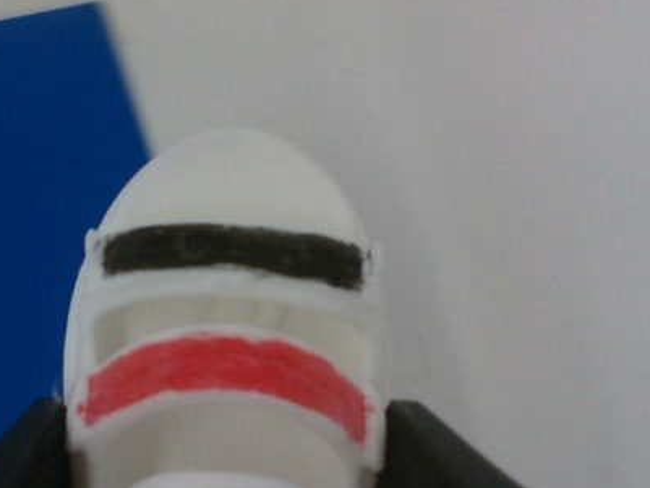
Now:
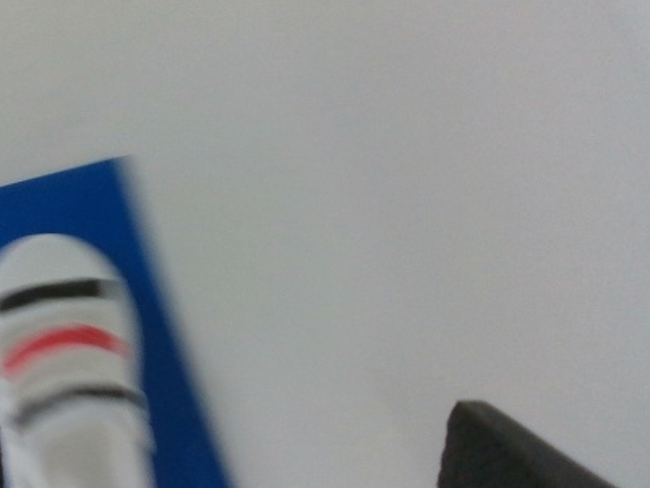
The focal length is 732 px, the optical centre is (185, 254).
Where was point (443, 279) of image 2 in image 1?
[533, 237]
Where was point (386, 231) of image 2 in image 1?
[488, 164]
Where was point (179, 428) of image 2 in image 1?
hidden
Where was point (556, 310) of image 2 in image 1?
[634, 289]
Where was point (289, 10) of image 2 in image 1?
out of view
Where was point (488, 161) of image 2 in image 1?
[618, 90]
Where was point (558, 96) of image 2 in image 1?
out of view
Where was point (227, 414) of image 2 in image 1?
hidden
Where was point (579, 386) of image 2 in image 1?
[630, 379]
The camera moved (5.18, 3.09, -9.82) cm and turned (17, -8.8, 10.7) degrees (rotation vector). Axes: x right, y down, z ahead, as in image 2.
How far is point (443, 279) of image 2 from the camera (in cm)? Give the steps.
Same point in image 1: (533, 237)
Lens distortion: small
Corrected for the turn = (533, 237) rotated by (-17, 8.8, -10.7) degrees = (705, 382)
Parallax in x = 705 - 443 = 262 px
Pixels from centre = 705 - 185 = 520 px
Depth = (focal length · move right - pixels from centre · move ahead) / parallax = (732 · 5.18 - 520 · (-9.82)) / 262 = (3791.76 - (-5106.4)) / 262 = 8898.16 / 262 = 34.0 cm
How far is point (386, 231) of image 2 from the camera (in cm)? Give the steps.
Same point in image 1: (488, 164)
Lens distortion: small
Corrected for the turn = (488, 164) rotated by (-17, 8.8, -10.7) degrees = (625, 313)
Parallax in x = 625 - 386 = 239 px
Pixels from centre = 625 - 185 = 440 px
Depth = (focal length · move right - pixels from centre · move ahead) / parallax = (732 · 5.18 - 440 · (-9.82)) / 239 = (3791.76 - (-4320.8)) / 239 = 8112.56 / 239 = 33.9 cm
